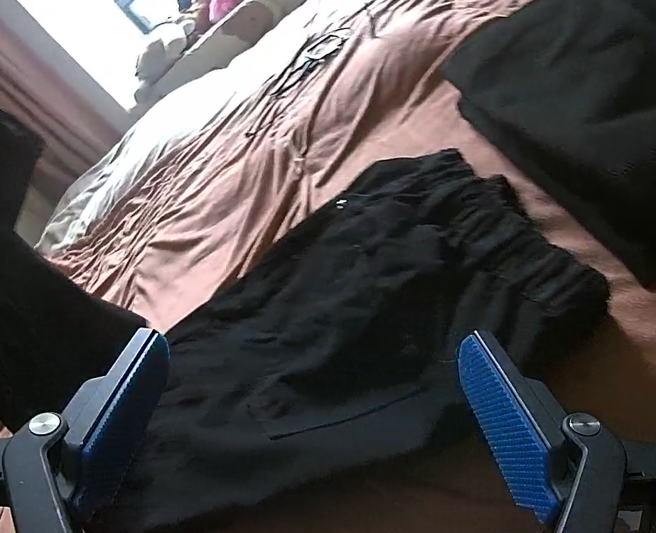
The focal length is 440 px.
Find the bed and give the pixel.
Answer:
(248, 165)

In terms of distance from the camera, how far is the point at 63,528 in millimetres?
51

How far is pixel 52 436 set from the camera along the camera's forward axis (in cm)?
7.0

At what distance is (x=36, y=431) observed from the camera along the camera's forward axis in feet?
0.23

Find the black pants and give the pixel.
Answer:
(362,308)

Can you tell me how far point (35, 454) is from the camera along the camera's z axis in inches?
2.55

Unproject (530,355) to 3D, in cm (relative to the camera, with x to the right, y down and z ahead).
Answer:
(10.1, 4.7, 20.7)

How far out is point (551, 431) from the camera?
7.6 centimetres

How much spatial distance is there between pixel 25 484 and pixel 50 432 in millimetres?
15

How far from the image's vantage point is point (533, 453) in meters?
0.07

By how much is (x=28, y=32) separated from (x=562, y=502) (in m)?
1.48

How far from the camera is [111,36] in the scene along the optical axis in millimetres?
1236

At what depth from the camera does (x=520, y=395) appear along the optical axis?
0.291 ft

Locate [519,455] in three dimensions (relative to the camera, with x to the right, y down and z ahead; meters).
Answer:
(0.039, 0.040, 0.081)
